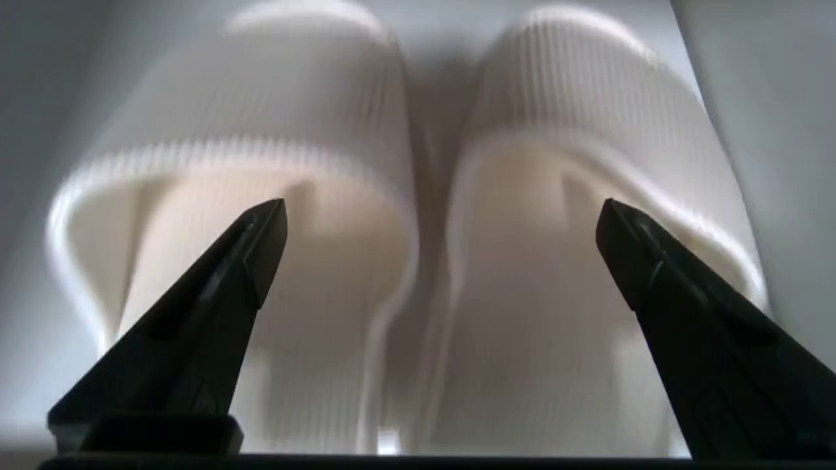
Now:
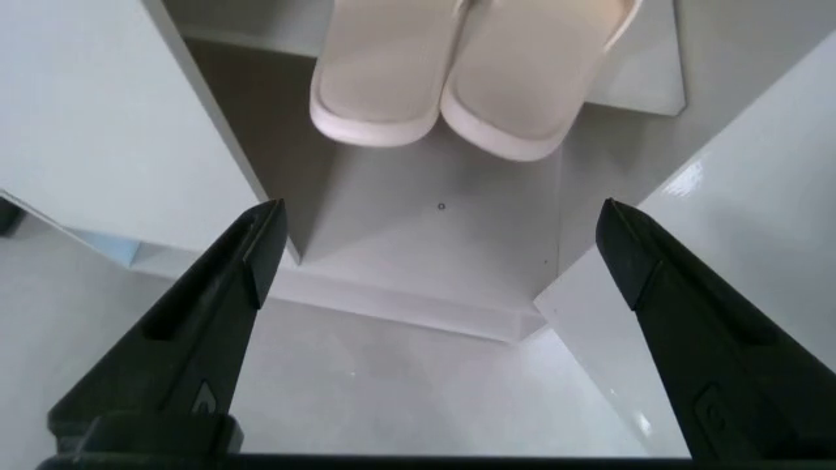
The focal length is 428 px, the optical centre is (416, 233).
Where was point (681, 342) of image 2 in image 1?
on the gripper
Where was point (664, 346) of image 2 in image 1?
on the gripper
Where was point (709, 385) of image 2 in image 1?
on the gripper
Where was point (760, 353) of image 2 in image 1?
on the gripper
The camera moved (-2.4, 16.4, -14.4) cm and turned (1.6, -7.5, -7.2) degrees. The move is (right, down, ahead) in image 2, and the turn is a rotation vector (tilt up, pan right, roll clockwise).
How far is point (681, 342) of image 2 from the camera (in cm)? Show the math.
In image 1: it moves with the camera, so can't triangulate
Depth ~ 8.9 cm
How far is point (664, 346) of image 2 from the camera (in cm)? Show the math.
In image 1: it moves with the camera, so can't triangulate
Depth ~ 9.5 cm
